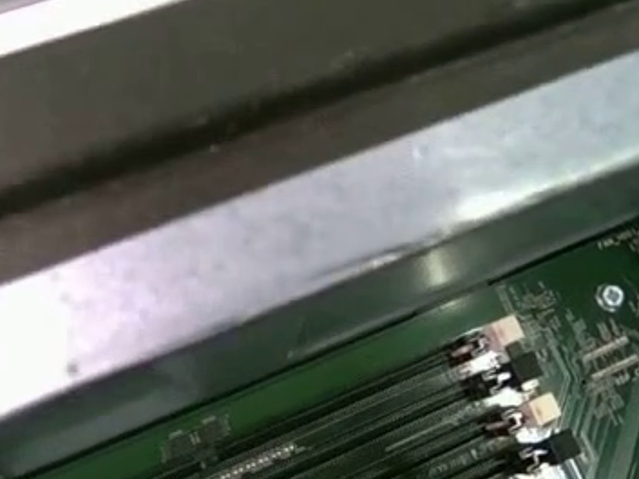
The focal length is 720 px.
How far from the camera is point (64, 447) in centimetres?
17.0

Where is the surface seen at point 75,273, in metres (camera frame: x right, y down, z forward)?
(-0.013, 0.002, 0.037)

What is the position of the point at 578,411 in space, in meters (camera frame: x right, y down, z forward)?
(0.070, 0.046, 0.191)

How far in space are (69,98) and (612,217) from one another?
180mm

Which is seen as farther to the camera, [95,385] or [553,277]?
[553,277]

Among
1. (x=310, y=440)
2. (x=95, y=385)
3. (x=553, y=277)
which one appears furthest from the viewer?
(x=553, y=277)

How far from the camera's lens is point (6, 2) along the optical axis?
0.743 feet

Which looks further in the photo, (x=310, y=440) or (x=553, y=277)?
(x=553, y=277)

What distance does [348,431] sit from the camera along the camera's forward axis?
181 mm

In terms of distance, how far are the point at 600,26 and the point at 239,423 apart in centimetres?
15.2

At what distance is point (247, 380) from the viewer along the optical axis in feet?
0.588

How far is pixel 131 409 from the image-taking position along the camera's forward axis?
16.8 centimetres

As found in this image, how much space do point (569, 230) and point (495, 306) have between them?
2.9 cm

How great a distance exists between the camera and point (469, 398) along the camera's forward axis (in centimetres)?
18.4

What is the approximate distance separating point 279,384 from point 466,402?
0.048 meters

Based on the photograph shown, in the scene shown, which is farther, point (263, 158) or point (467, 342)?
point (467, 342)

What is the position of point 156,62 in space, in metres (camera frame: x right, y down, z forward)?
(-0.009, -0.010, 0.040)

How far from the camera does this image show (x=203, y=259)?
0.126 ft

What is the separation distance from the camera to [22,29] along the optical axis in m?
0.224

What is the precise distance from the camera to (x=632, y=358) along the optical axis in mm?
197

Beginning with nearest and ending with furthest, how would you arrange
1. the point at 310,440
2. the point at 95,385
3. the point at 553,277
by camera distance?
the point at 95,385 < the point at 310,440 < the point at 553,277
